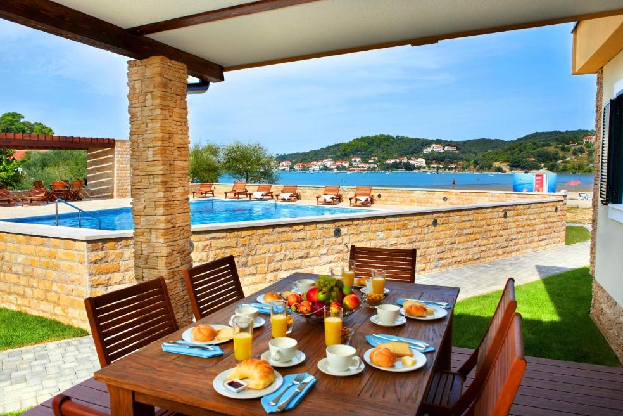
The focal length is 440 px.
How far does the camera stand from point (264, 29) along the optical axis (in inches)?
137

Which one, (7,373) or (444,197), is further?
(444,197)

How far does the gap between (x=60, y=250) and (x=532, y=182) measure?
481 inches

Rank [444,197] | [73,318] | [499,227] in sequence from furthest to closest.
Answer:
[444,197]
[499,227]
[73,318]

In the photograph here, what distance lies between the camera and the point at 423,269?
7.09 metres

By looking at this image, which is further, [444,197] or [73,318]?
[444,197]

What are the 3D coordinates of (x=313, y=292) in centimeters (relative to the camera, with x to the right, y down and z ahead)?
(1, 42, 214)

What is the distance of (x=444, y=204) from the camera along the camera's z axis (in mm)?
13820

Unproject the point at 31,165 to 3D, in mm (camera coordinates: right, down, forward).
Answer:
(-14395, -2162, 22304)

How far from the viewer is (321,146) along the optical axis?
50.8 meters

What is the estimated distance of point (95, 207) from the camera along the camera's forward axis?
1393 centimetres

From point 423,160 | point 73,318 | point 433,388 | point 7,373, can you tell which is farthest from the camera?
point 423,160

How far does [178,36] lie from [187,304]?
2.45 metres

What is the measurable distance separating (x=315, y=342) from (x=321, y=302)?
0.21 m

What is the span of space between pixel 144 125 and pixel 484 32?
3.06 m

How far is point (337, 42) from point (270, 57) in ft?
2.61

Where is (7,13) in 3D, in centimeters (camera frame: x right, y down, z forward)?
(-185, -118, 265)

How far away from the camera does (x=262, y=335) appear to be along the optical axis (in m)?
2.07

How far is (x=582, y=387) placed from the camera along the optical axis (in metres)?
2.64

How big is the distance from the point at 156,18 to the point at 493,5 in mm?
2435

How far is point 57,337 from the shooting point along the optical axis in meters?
4.36

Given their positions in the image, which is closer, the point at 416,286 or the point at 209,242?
the point at 416,286

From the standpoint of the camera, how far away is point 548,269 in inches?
297
